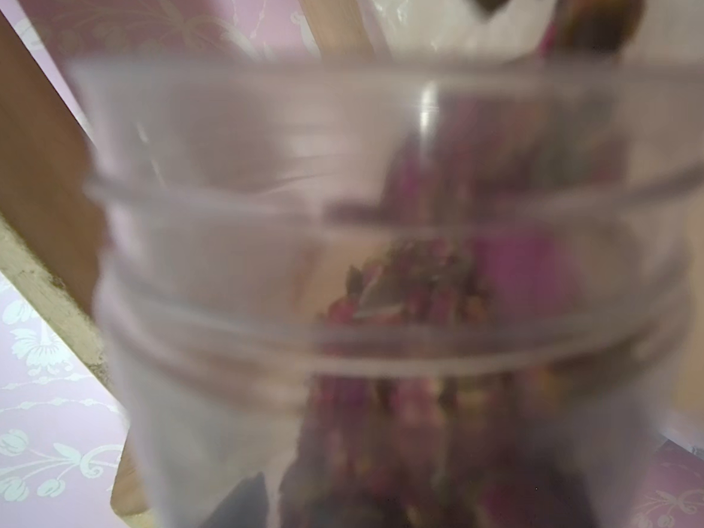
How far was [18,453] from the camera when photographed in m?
0.407

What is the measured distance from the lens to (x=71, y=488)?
0.424 m

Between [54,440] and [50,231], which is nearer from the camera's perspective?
[50,231]

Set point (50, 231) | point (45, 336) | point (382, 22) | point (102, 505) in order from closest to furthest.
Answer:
point (382, 22), point (50, 231), point (45, 336), point (102, 505)

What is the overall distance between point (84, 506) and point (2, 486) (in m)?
0.068

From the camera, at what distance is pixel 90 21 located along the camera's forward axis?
14.16 inches

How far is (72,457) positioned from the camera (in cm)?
41.9

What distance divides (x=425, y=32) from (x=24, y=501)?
0.519m

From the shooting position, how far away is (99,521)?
43.6 centimetres

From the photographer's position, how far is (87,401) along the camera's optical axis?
414mm

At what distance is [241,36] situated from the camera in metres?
0.385

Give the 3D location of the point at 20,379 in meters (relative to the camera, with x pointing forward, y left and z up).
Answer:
(0.397, 0.293, -0.097)

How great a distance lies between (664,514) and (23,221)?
0.730 meters

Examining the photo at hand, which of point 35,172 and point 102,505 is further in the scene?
point 102,505

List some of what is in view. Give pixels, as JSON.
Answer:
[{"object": "jar", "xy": [398, 258]}]

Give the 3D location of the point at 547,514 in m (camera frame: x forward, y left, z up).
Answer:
(0.081, -0.042, -0.050)

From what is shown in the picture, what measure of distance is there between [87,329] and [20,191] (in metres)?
0.066

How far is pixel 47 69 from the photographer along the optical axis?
14.17 inches
